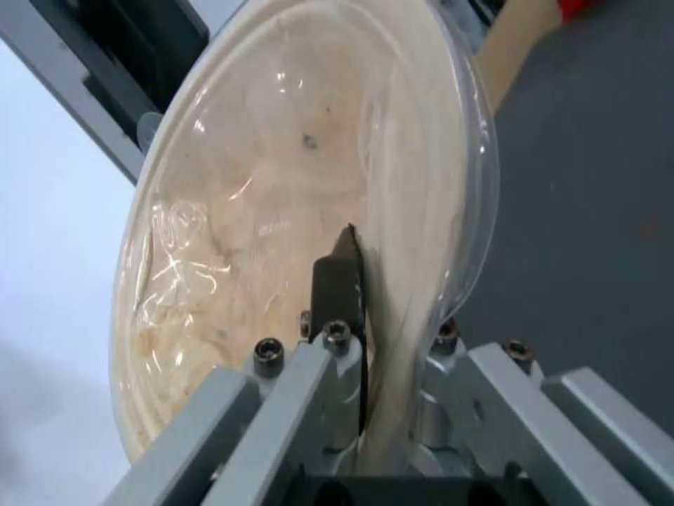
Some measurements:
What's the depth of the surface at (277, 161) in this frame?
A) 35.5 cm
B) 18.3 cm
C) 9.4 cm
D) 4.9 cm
B)

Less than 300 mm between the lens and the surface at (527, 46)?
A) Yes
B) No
B)

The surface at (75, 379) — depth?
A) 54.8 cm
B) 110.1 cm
A)

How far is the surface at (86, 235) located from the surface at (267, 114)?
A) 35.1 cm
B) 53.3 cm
B)

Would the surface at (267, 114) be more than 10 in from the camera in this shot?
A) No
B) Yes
A)

